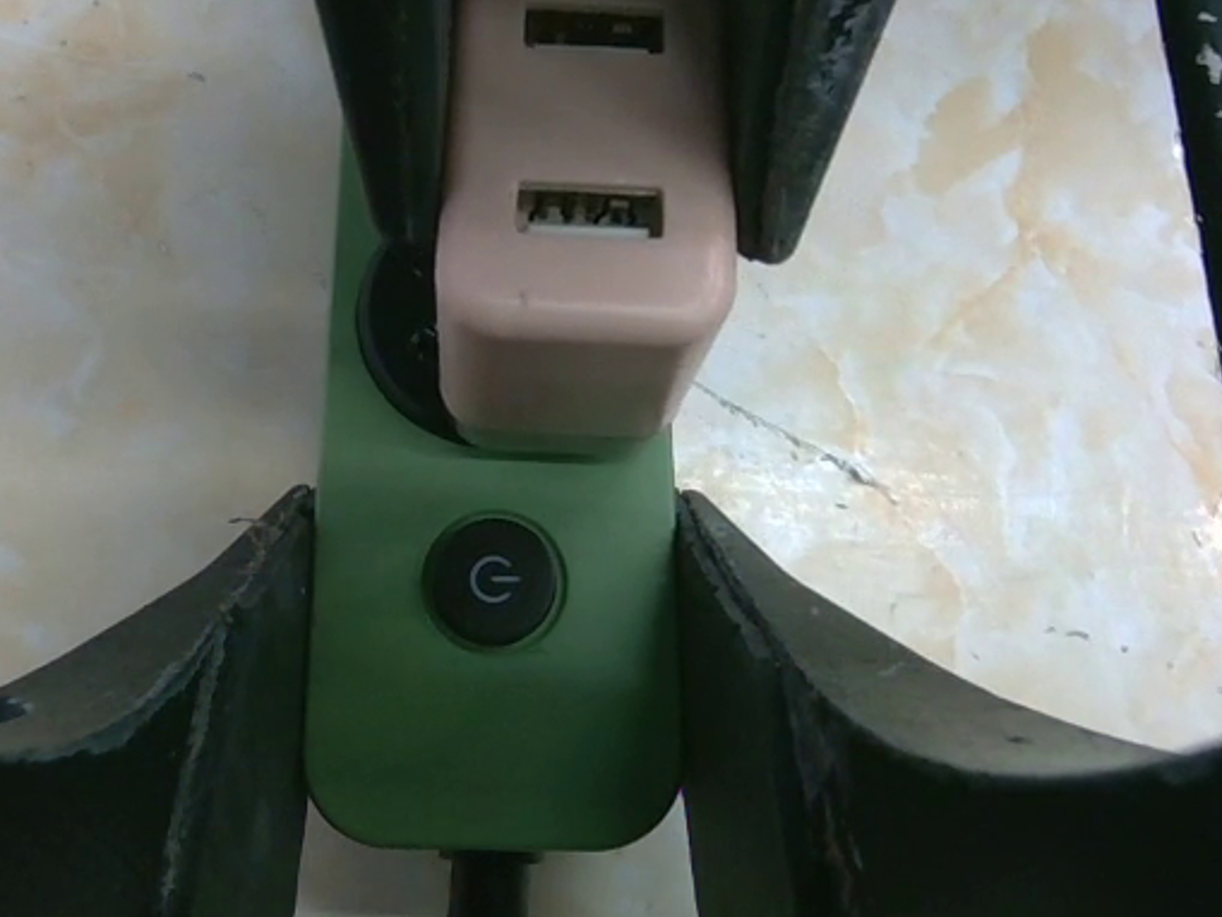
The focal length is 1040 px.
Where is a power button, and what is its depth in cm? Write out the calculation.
Position in the image: (490, 570)
Edges: (426, 582), (558, 582)
Apparent span = 558 - 426 = 132 px
Physical span ≈ 1.6 cm
Depth = focal length * physical span / apparent span = 1040 * 1.6 / 132 = 12.6 cm
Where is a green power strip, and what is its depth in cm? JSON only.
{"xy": [476, 745], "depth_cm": 11.9}
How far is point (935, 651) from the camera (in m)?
0.16
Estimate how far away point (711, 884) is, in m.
0.11
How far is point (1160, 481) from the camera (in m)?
0.17
